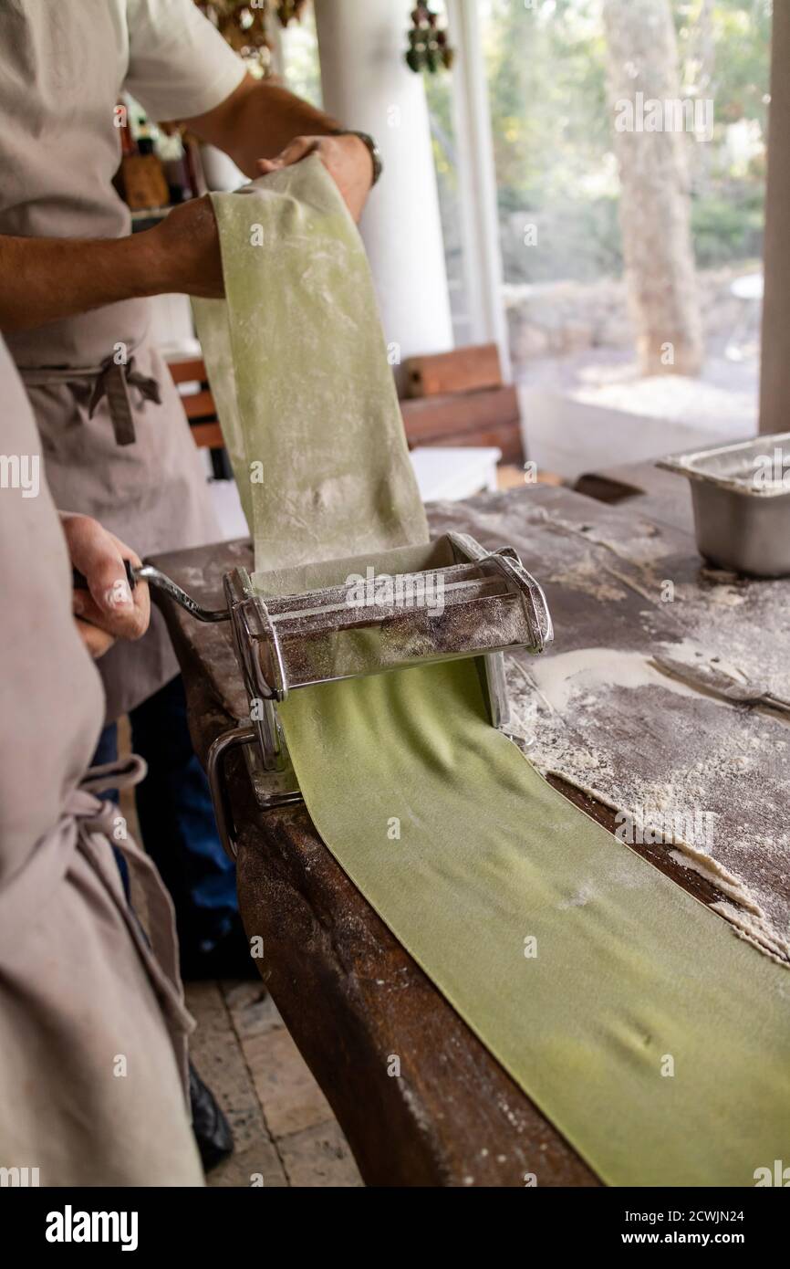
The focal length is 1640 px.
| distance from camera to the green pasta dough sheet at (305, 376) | 4.9 feet |
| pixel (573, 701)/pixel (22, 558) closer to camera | pixel (22, 558) |
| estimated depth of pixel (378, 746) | 4.3 feet |
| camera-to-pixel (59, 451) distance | 5.5 feet |
